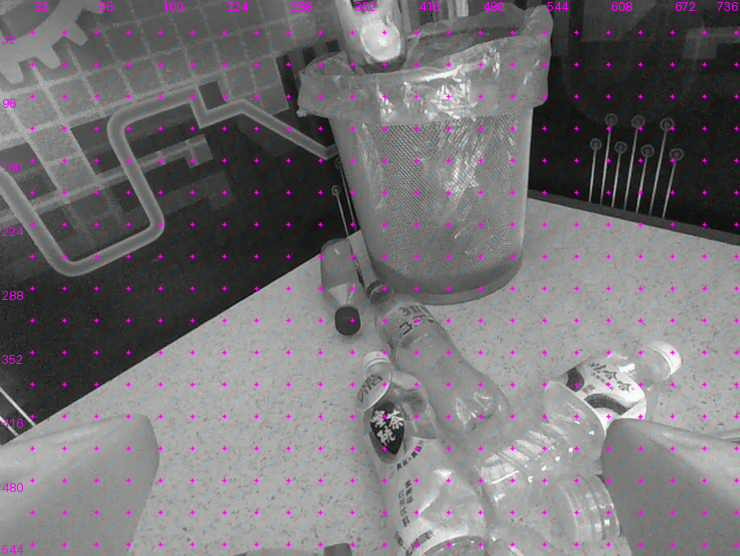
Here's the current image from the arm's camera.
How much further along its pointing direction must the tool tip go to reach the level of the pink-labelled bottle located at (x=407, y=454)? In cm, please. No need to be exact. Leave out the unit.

18

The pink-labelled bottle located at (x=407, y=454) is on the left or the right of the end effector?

right

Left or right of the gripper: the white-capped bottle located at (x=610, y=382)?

right

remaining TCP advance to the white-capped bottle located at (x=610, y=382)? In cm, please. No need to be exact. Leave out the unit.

22

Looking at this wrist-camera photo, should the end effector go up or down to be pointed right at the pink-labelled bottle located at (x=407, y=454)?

down

